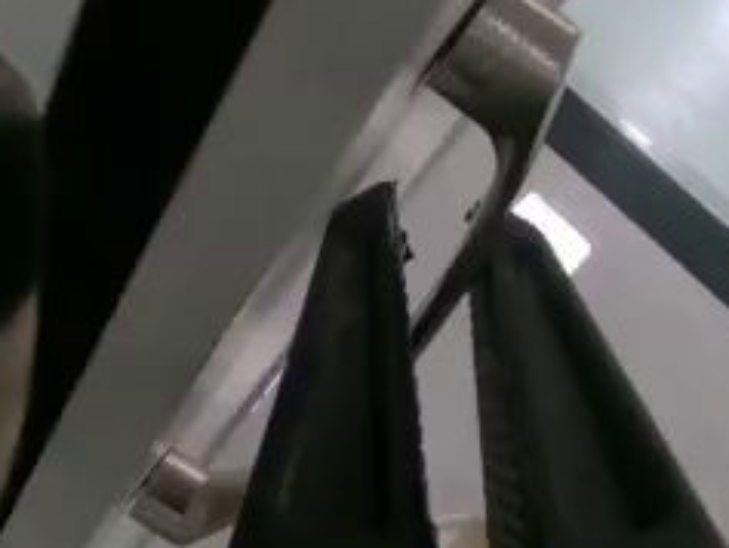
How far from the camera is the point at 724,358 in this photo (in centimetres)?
153.4

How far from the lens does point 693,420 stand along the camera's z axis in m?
1.417

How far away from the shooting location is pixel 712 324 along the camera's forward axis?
1.578 meters

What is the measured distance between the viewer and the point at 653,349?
1485 mm
